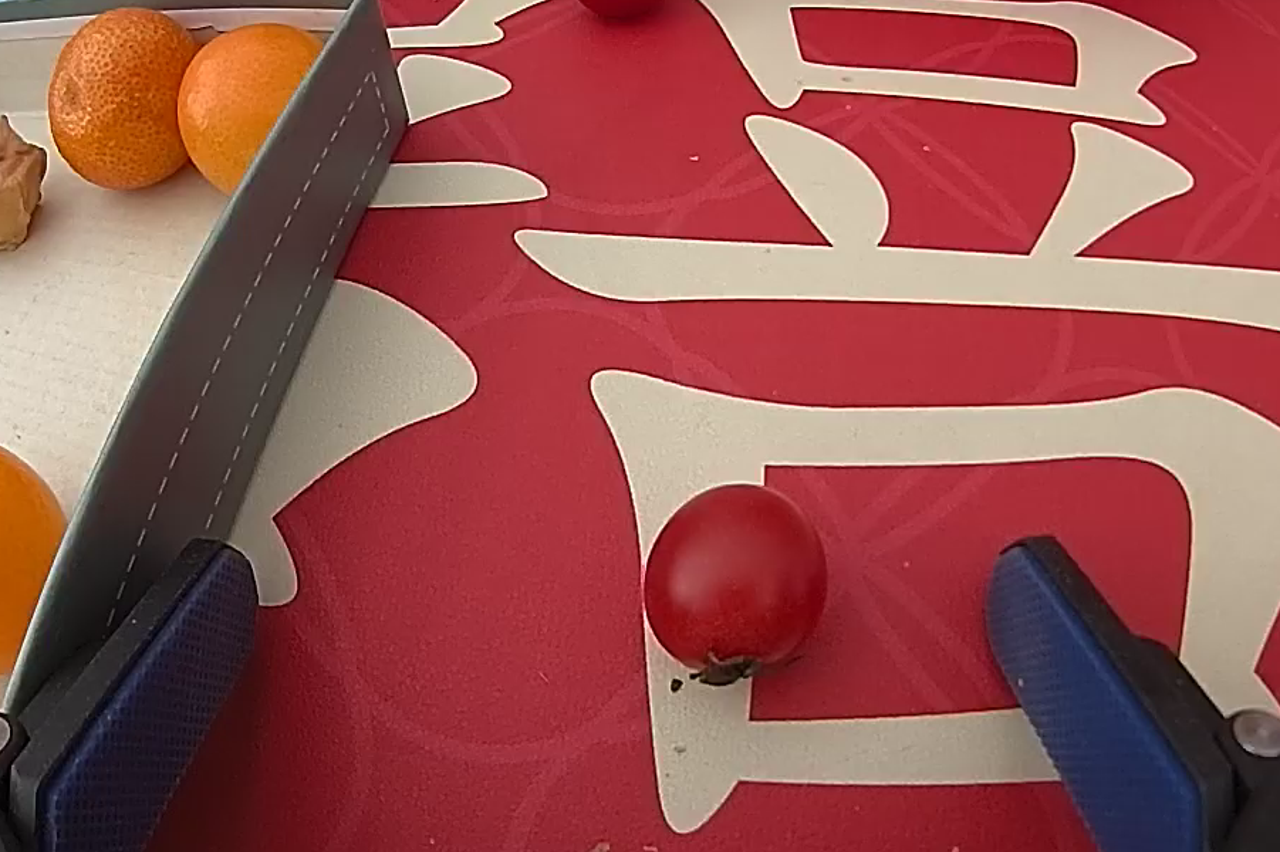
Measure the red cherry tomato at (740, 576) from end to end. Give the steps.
Physical size ≈ 2.3 cm
Edges: (675, 658), (796, 507)
Size in the image = √((796 - 675)² + (658 - 507)²) = 193 px
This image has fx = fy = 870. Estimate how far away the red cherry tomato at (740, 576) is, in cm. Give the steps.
Distance from the camera = focal length · physical size / size in the image = 870 · 2.3 / 193 = 10.4 cm
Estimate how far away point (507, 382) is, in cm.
13.6
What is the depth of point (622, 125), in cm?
17.0
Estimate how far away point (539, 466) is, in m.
0.127
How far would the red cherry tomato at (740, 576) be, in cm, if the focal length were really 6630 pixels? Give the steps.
Distance from the camera = focal length · physical size / size in the image = 6630 · 2.3 / 193 = 79.0 cm
